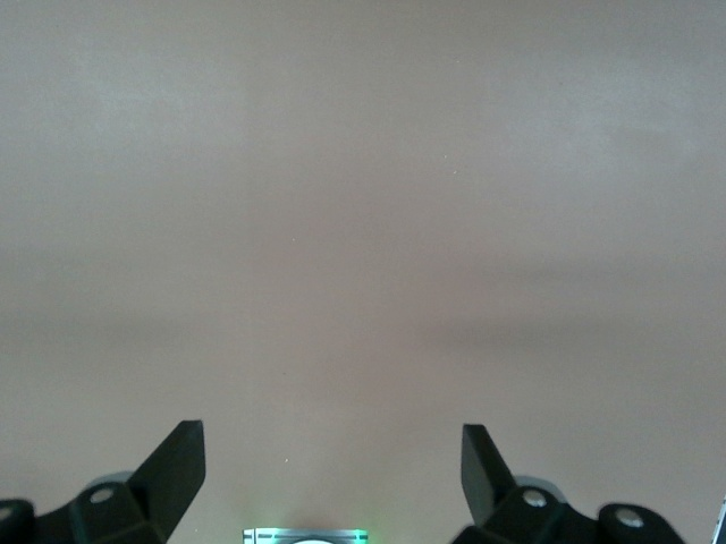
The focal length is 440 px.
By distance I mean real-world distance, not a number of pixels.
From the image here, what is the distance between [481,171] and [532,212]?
8.8 centimetres

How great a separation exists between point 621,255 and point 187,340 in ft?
1.98

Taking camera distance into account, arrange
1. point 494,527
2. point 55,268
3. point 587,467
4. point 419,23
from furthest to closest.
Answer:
point 587,467 → point 55,268 → point 419,23 → point 494,527

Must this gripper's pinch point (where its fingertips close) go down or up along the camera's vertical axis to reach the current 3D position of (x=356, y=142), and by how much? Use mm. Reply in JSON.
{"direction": "up", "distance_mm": 224}

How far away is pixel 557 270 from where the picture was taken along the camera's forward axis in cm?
59.5

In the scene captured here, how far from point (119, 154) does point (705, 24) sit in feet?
2.40

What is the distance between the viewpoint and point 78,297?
581 millimetres

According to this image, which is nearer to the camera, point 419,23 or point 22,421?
point 419,23

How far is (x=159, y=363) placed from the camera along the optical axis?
60.8 centimetres

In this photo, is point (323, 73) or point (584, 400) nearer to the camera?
point (323, 73)

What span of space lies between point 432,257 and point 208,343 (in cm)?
32.9

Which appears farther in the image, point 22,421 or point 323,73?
point 22,421

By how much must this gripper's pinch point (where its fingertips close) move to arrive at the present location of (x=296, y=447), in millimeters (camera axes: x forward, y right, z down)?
(484, -92, 197)

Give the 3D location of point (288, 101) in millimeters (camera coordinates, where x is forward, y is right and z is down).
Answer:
(533, -94, -210)

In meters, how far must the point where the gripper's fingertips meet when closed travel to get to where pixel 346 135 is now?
0.45

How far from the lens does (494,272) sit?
1.947 feet

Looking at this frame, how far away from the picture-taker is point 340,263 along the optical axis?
22.96 inches

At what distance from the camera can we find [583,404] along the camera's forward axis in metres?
0.65

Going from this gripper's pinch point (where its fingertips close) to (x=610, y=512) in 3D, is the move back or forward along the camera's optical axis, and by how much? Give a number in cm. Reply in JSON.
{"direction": "back", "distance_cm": 6.6}

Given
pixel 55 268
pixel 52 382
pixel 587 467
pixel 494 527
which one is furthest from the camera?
pixel 587 467

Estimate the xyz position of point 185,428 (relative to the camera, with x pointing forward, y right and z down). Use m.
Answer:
(0.140, -0.058, 0.050)

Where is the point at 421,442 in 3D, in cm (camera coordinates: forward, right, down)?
(65.3, 8.3, 25.2)

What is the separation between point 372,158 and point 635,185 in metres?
0.35

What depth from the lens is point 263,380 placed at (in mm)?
620

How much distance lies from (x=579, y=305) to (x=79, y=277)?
67.6cm

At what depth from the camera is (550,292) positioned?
0.60 metres

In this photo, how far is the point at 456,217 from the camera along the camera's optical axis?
573 mm
